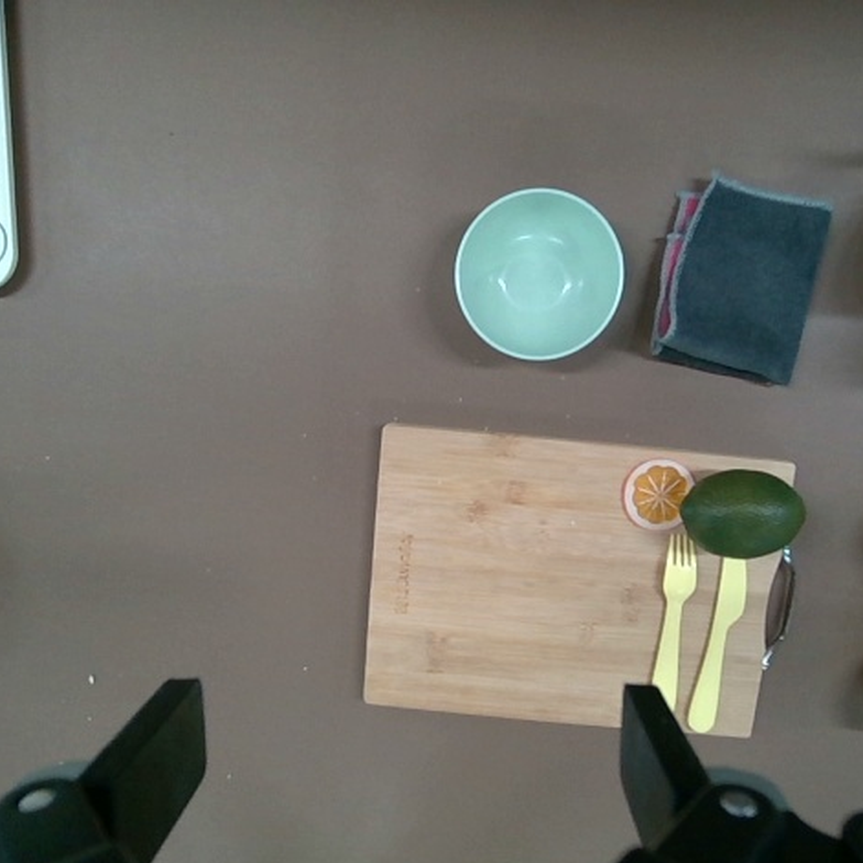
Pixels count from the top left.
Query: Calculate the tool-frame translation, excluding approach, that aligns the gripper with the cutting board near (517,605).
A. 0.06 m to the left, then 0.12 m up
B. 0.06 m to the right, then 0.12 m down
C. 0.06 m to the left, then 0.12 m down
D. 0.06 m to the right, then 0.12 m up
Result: B.
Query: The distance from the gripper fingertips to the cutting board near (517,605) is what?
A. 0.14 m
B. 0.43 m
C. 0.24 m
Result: B.
